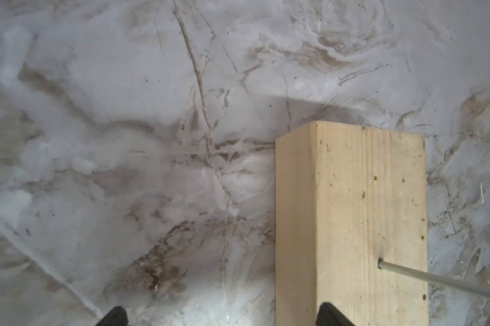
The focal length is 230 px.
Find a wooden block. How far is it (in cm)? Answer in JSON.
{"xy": [351, 172], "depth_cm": 12.3}
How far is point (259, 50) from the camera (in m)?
0.152
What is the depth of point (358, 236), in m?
0.123
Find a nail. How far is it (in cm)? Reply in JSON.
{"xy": [387, 266], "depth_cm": 12.5}
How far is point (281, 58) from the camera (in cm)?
15.6
